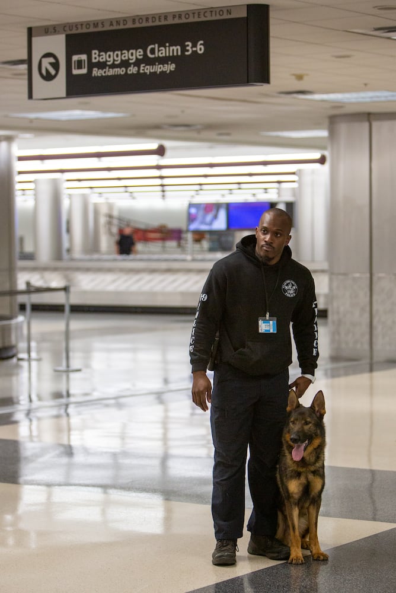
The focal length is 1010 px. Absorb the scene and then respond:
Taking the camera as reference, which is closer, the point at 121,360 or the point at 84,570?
the point at 84,570

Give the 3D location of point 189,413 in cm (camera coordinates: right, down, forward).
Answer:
(-9, 120, 1042)

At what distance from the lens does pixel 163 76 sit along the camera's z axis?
8055mm

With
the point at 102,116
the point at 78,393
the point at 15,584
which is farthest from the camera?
the point at 102,116

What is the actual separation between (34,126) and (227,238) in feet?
64.3

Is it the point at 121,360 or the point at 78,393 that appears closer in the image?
the point at 78,393

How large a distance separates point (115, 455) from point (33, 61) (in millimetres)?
3440

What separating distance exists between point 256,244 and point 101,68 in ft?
11.5

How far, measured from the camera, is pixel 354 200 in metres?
14.8

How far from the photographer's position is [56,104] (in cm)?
1318

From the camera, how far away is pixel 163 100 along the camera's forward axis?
12797mm

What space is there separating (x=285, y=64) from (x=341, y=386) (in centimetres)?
391

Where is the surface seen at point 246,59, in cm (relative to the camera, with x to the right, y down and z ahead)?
(37, -179, 765)

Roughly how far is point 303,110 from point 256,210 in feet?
46.0

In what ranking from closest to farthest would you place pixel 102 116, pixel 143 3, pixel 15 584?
pixel 15 584, pixel 143 3, pixel 102 116

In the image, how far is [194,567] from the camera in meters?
5.26

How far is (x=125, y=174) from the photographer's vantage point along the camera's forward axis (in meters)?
29.7

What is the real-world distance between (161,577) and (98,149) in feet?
59.6

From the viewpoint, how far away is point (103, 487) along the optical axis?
7.11m

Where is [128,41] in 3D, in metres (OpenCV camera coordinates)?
(-0.56, -2.06, 8.18)

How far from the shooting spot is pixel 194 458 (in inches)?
319

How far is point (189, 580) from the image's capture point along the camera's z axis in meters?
5.05

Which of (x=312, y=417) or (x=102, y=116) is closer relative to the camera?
(x=312, y=417)
